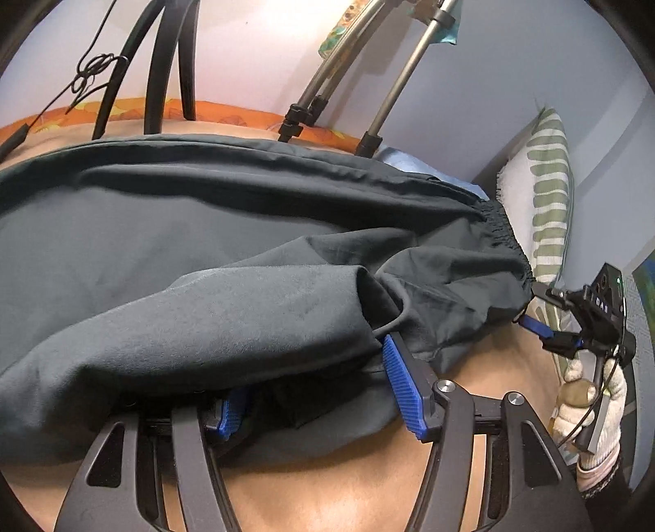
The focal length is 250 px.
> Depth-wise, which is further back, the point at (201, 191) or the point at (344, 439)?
point at (201, 191)
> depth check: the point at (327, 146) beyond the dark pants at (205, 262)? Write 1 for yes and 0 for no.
1
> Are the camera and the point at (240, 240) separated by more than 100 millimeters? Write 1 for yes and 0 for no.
1
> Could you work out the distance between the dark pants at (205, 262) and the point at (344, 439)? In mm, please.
116
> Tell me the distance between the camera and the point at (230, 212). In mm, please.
148
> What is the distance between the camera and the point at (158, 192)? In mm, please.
130
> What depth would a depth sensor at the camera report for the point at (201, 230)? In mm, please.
132
